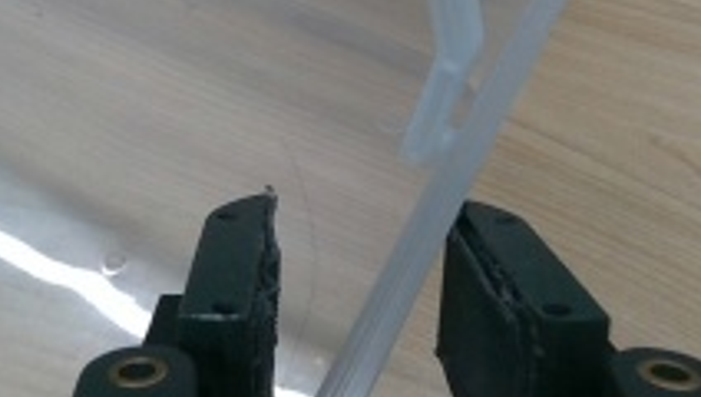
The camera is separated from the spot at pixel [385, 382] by 179 millimeters.
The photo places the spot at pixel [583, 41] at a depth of 240 millimeters.
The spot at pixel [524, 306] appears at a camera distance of 78 millimeters.
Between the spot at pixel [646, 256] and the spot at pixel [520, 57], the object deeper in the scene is the spot at pixel [520, 57].
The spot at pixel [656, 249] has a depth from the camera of 203 millimeters.
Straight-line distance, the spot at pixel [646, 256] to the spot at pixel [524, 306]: 138 millimeters.
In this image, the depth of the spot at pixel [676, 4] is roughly 251 millimeters.
